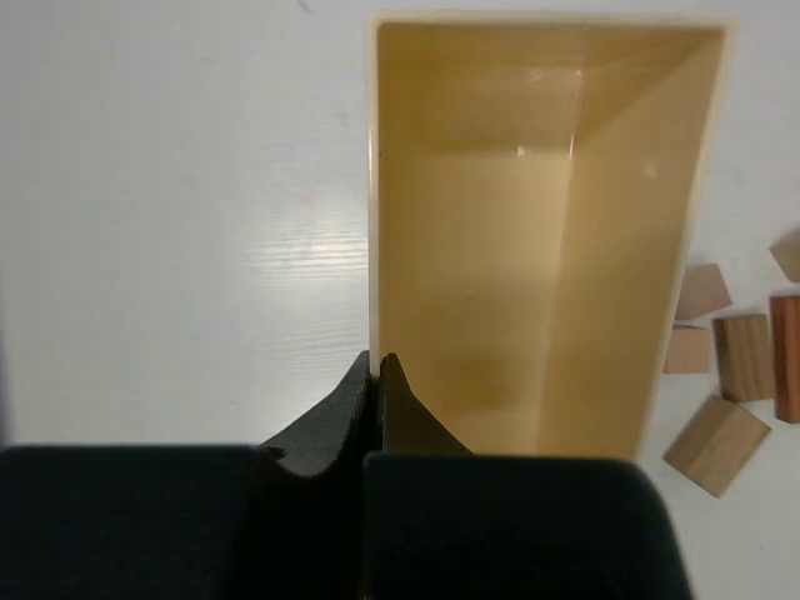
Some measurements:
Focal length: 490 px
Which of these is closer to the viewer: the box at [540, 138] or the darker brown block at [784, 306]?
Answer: the box
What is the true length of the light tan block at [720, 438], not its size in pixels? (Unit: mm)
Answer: 58mm
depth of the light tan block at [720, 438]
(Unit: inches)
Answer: 12.6in
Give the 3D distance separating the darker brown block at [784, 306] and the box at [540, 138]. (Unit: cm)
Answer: 27.7cm
